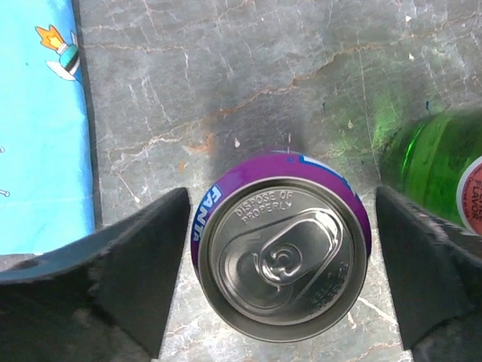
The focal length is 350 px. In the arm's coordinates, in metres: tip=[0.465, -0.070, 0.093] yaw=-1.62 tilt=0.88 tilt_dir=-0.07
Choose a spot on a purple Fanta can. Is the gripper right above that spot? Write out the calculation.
Purple Fanta can: pixel (281, 245)
Spot straight below the gripper: (281, 195)
Offset right in the image ~ -0.001 m
Offset up in the image ~ -0.010 m
Image right, in the arm's axes = (cos(yaw), sin(yaw)) = (cos(-1.62), sin(-1.62)) = (-0.049, -0.999)
Image up, in the arm's axes = (-sin(yaw), cos(yaw)) = (0.999, -0.049)
Move = offset right * image right + offset up * image up = -0.001 * (-0.049, -0.999) + (-0.010) * (0.999, -0.049) = (-0.010, 0.001) m
Goal = tip + move = (0.465, -0.070) + (-0.010, 0.001) = (0.455, -0.069) m
Distance to move = sqrt((-0.010)**2 + 0.001**2) = 0.010 m
Lined up (within 0.02 m)? 0.010 < 0.02, so yes
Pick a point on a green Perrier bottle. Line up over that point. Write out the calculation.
Green Perrier bottle: pixel (470, 172)
Spot straight below the gripper: (281, 195)
Offset right in the image ~ 0.068 m
Offset up in the image ~ 0.011 m
Image right, in the arm's axes = (cos(yaw), sin(yaw)) = (cos(-1.62), sin(-1.62)) = (-0.049, -0.999)
Image up, in the arm's axes = (-sin(yaw), cos(yaw)) = (0.999, -0.049)
Move = offset right * image right + offset up * image up = 0.068 * (-0.049, -0.999) + 0.011 * (0.999, -0.049) = (0.008, -0.068) m
Goal = tip + move = (0.465, -0.070) + (0.008, -0.068) = (0.473, -0.138) m
Distance to move = sqrt(0.008**2 + (-0.068)**2) = 0.068 m
Already lined up (within 0.02 m)? 0.068 >= 0.02, so no
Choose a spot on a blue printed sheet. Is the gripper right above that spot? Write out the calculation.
Blue printed sheet: pixel (34, 96)
Spot straight below the gripper: (281, 195)
Offset right in the image ~ -0.144 m
Offset up in the image ~ 0.051 m
Image right, in the arm's axes = (cos(yaw), sin(yaw)) = (cos(-1.62), sin(-1.62)) = (-0.049, -0.999)
Image up, in the arm's axes = (-sin(yaw), cos(yaw)) = (0.999, -0.049)
Move = offset right * image right + offset up * image up = -0.144 * (-0.049, -0.999) + 0.051 * (0.999, -0.049) = (0.058, 0.141) m
Goal = tip + move = (0.465, -0.070) + (0.058, 0.141) = (0.523, 0.071) m
Distance to move = sqrt(0.058**2 + 0.141**2) = 0.152 m
Lined up (within 0.02 m)? 0.152 >= 0.02, so no
